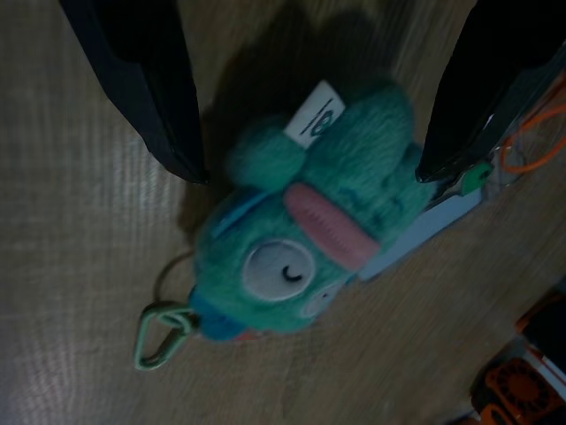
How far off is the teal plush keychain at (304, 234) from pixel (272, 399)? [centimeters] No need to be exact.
20 cm

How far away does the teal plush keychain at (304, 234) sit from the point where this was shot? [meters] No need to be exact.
0.11 m

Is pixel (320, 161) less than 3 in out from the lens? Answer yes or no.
no

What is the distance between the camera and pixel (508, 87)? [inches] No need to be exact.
3 in

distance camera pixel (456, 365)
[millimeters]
375 mm

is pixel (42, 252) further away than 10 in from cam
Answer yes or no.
no

